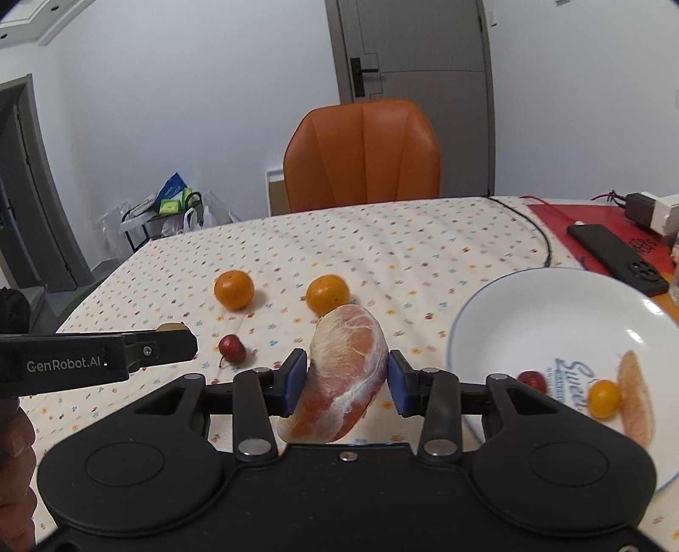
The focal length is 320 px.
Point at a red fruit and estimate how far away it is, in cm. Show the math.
Location: (232, 349)
Endpoints: (222, 337), (242, 364)
Apparent span = √((242 - 222)² + (364 - 337)²) = 34 px
True span ≈ 2.8 cm
Distance from the camera = focal length × true span / apparent span = 320 × 2.8 / 34 = 26.4 cm
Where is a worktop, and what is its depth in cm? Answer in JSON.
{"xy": [425, 237], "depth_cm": 40.2}
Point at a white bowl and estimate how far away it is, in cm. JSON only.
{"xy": [530, 306], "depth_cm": 23.1}
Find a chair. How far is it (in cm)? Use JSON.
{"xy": [361, 154], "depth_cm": 95.1}
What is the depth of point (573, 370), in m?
0.19
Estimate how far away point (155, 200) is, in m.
1.79
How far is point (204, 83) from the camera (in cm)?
152.8
